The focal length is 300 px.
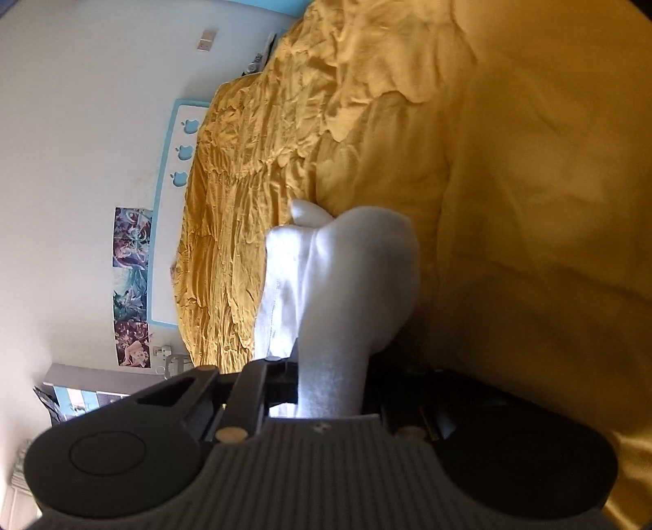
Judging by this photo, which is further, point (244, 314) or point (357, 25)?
point (244, 314)

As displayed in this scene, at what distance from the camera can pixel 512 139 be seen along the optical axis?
69mm

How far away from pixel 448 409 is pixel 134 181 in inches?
83.56

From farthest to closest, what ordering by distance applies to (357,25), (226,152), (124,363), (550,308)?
(124,363), (226,152), (357,25), (550,308)

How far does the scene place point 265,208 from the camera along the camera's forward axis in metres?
0.510

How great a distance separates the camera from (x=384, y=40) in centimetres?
16.2

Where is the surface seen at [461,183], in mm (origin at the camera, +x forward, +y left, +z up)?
(93, -47, 31)

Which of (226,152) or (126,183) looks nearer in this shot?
(226,152)

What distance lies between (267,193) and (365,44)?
1.165ft

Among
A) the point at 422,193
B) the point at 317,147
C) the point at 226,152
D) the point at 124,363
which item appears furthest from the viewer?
the point at 124,363

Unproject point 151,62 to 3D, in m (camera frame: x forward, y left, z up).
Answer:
(1.404, 1.123, 1.381)

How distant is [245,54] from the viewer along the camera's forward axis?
5.284ft

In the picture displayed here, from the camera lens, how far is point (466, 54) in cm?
9.1

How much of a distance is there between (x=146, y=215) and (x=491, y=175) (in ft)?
6.901

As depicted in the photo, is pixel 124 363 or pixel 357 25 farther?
pixel 124 363

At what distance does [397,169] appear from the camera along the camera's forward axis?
0.145 meters

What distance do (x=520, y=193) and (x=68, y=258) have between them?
7.859 feet

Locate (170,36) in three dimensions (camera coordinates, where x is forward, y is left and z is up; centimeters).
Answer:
(137.4, 101.6, 158.1)

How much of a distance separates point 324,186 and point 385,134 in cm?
10.6

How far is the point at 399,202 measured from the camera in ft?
0.463

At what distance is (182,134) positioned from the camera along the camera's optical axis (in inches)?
64.27

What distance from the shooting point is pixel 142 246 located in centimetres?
181.0

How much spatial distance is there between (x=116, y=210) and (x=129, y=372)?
4.228 feet
